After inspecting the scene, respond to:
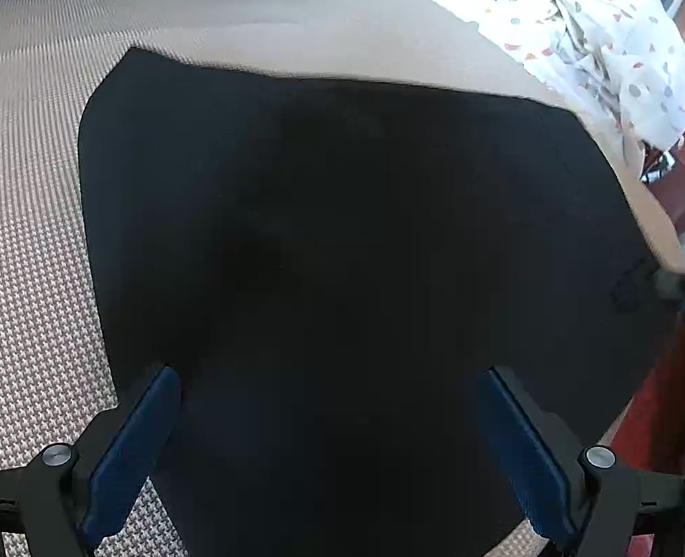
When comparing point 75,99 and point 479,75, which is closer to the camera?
point 75,99

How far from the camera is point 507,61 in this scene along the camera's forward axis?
538 mm

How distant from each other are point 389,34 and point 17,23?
15.25 inches

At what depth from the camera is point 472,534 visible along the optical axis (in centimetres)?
13.2

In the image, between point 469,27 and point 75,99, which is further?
point 469,27

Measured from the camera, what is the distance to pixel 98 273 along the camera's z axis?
137 millimetres

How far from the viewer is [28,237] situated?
134mm

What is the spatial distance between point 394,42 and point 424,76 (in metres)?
0.078

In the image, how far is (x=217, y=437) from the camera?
123mm

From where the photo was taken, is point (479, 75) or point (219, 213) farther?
point (479, 75)

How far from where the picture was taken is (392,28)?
1.431 feet

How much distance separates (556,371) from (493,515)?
0.087 m

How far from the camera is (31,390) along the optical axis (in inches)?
4.10

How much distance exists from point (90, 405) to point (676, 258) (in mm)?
537

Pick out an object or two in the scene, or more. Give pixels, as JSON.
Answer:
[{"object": "black pants", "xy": [325, 308]}]

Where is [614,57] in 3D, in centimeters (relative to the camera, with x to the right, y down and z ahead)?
(64.7, -50.1, 73.7)

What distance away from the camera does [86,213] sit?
0.147m

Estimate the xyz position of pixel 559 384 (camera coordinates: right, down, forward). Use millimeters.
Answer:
(110, 55, 189)
